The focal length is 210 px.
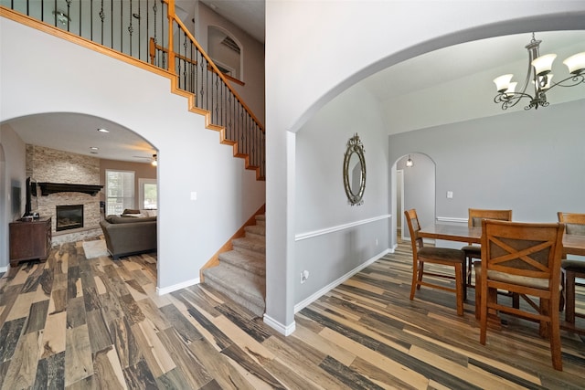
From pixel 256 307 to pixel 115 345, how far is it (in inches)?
46.6

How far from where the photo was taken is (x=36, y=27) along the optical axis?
185 centimetres

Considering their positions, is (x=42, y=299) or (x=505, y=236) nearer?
(x=505, y=236)

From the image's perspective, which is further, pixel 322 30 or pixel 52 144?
pixel 52 144

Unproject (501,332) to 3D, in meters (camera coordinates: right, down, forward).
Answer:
(1.88, 1.23, 1.87)

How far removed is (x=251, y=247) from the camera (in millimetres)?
3070

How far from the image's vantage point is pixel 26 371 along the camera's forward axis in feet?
4.80

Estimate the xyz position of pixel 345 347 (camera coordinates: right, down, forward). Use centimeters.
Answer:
(44, 126, 171)

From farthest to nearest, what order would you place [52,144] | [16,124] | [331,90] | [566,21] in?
[52,144]
[16,124]
[331,90]
[566,21]

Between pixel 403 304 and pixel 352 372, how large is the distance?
1209 mm

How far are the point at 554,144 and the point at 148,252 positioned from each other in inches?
287

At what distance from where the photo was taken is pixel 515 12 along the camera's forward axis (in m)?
0.89

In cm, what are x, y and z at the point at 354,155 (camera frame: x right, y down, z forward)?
(96, -61, 325)

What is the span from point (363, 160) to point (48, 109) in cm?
377

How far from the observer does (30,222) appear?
3672 millimetres

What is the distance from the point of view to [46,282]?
2918mm

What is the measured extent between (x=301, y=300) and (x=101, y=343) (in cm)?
178

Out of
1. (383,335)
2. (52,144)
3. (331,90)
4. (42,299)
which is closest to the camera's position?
(331,90)

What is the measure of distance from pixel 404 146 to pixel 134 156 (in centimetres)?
747

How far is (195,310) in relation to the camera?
88.2 inches

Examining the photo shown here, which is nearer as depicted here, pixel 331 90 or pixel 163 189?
pixel 331 90

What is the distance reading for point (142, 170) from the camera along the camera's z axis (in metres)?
7.83

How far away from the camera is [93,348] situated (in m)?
1.68
